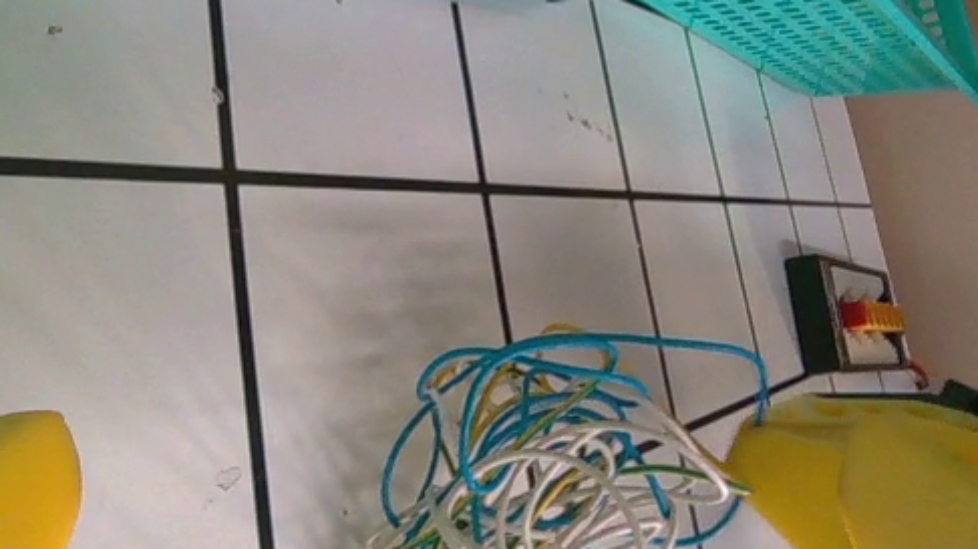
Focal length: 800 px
The TCP must translate sideways to align with the teal basket at (840, 3), by 18.0 centimeters right.
Moving straight along its axis, the tool tip reaches the level of the teal basket at (840, 3) after 29.5 centimeters.
